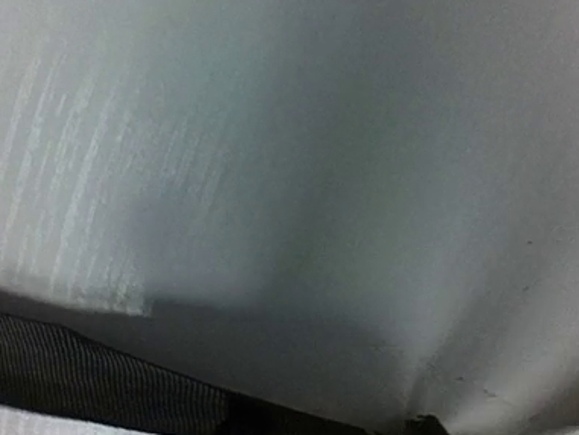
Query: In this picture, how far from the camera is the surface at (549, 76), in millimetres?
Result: 73 mm
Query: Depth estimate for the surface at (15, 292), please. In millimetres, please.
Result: 88 mm
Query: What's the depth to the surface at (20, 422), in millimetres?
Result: 100 mm
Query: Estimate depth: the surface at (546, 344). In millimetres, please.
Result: 91 mm
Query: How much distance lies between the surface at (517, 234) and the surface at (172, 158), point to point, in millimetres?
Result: 58 mm
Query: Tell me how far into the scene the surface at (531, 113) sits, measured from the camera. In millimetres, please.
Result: 76 mm
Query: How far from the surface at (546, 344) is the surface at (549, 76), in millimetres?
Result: 51 mm
